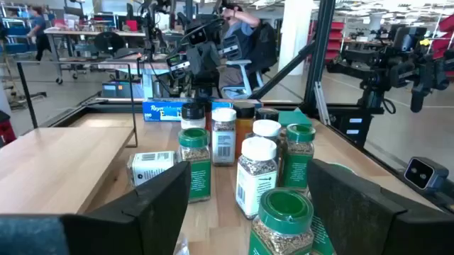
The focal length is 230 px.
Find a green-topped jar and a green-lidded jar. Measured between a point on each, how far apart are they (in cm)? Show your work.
Green-topped jar: pixel (300, 134), depth ≈ 34.3 cm
Green-lidded jar: pixel (281, 232), depth ≈ 17.9 cm
Offset across the image ≈ 9.9 cm
Depth offset = 34.3 - 17.9 = 16.4 cm
Straight-line distance = √(offset across the image² + depth offset²) = √(9.9² + 16.4²) = 19.2 cm
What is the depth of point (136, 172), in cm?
37.2
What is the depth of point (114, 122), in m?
0.647
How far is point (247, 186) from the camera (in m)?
0.307
